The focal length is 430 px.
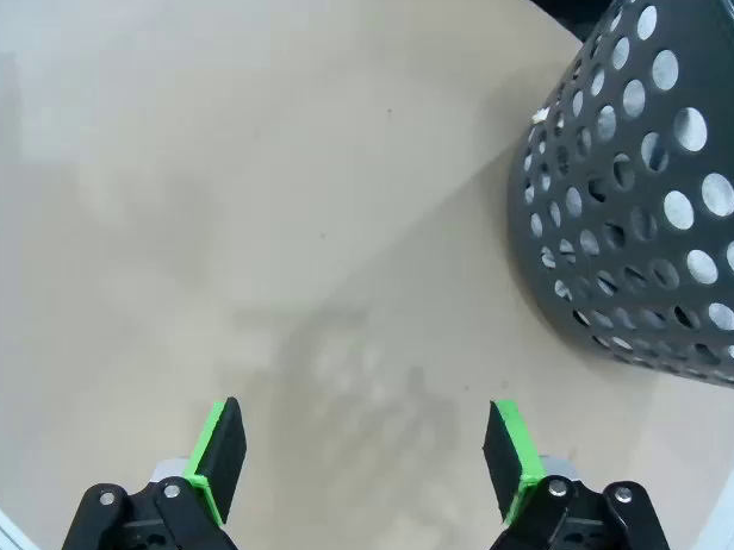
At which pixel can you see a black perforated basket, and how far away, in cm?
(640, 218), 14.1 cm

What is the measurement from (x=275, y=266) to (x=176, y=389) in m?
0.091

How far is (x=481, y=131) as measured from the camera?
0.280 meters

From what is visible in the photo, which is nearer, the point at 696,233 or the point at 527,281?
the point at 696,233

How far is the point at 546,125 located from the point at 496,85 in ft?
0.331

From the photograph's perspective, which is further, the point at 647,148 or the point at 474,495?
the point at 474,495

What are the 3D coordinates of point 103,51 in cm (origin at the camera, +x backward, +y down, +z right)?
(-24.3, -16.5, -19.1)

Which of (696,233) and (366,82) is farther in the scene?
(366,82)

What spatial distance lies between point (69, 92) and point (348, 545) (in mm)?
354

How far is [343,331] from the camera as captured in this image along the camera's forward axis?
0.794 feet

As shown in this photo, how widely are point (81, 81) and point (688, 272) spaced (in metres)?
0.363

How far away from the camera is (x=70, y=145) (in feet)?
0.752

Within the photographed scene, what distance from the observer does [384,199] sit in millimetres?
259

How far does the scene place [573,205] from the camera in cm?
18.6

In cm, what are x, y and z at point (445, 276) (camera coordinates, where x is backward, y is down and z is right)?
(-25.8, 0.1, 4.7)

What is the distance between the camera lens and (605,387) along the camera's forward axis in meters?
0.268

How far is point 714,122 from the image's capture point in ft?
0.302

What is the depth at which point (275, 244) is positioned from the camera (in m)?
0.243
